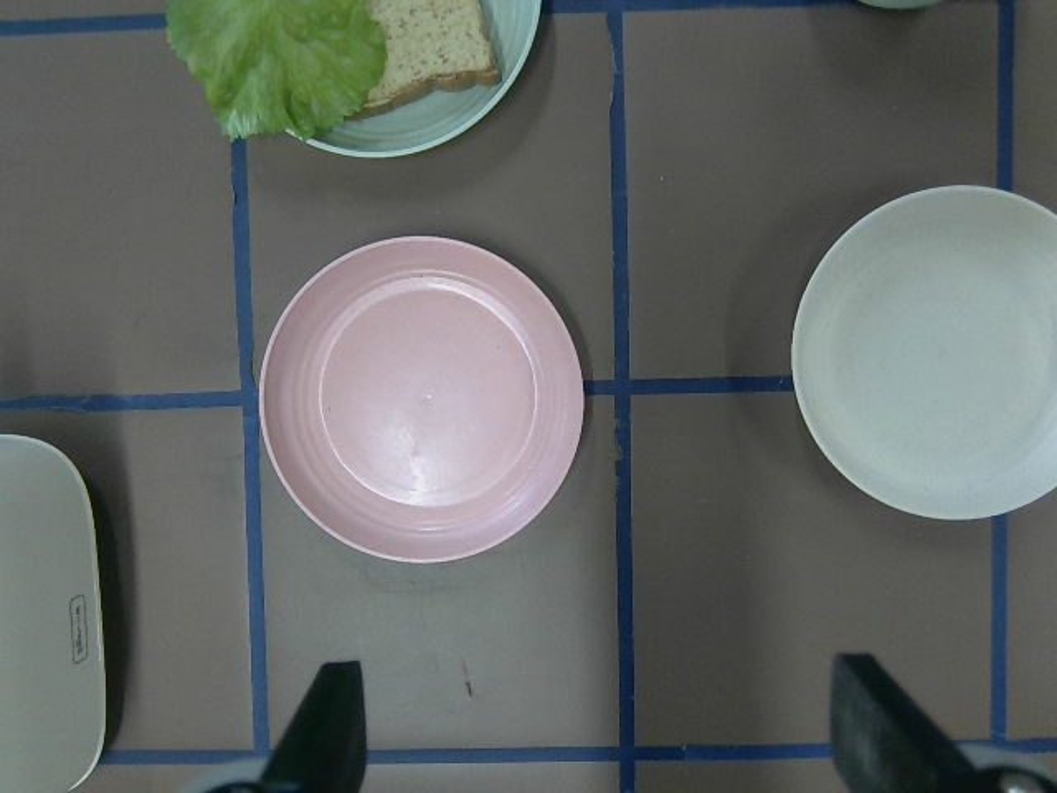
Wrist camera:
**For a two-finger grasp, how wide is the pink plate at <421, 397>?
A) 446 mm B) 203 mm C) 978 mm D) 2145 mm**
B)

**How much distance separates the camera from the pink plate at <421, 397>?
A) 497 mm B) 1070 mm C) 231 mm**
A)

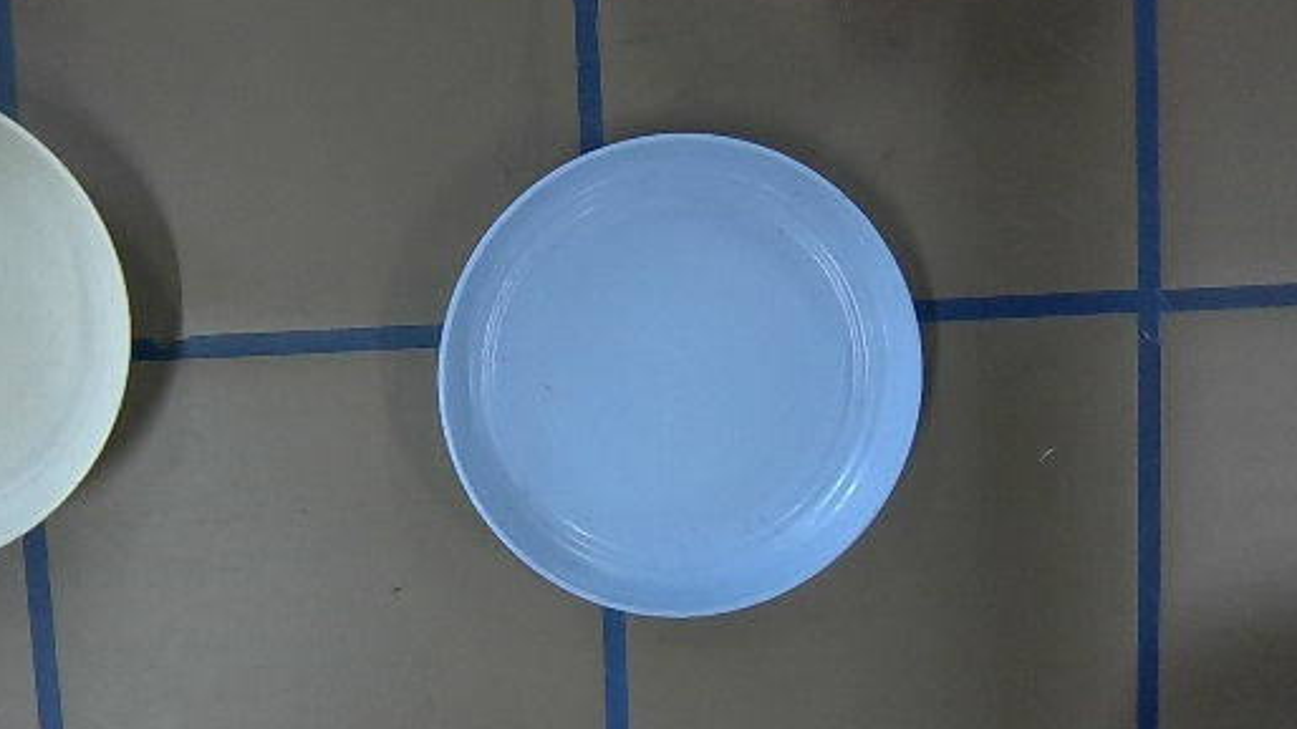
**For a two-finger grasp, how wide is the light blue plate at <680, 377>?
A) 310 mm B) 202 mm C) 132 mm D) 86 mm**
B)

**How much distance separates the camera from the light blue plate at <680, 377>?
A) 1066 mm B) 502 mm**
B)

